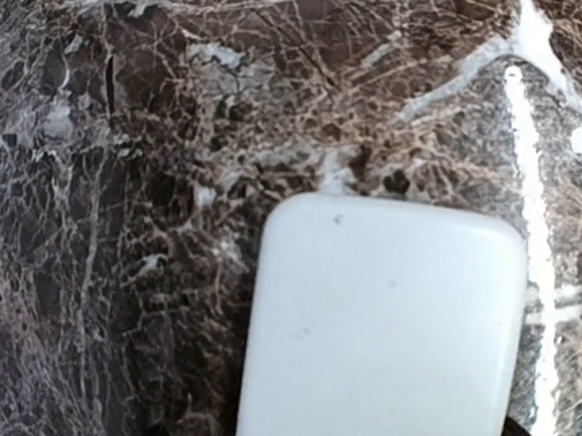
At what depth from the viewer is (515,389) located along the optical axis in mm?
94

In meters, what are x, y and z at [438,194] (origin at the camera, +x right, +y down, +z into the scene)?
(0.034, -0.005, 0.103)

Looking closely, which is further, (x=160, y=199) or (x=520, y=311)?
(x=160, y=199)

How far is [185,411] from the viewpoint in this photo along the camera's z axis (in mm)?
105

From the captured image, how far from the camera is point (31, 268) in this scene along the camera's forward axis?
115 millimetres

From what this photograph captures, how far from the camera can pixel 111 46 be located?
12.0 centimetres

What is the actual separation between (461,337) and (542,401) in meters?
0.038

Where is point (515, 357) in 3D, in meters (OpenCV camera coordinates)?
(0.043, 0.028, 0.080)

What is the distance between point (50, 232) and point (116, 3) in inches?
2.73

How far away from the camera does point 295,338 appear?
84 mm

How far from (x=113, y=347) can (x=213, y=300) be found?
30 millimetres

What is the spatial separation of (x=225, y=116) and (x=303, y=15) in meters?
0.034

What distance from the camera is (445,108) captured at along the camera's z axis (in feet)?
0.343

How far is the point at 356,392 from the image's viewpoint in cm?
8.1

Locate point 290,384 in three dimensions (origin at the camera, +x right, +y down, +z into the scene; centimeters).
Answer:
(0.0, 3.1, 8.3)

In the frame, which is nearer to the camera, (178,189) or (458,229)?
(458,229)

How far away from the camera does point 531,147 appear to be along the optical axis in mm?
100

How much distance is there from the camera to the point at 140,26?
119mm

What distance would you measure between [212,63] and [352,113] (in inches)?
1.53

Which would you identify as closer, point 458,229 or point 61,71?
point 458,229

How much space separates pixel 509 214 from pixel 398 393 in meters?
0.050
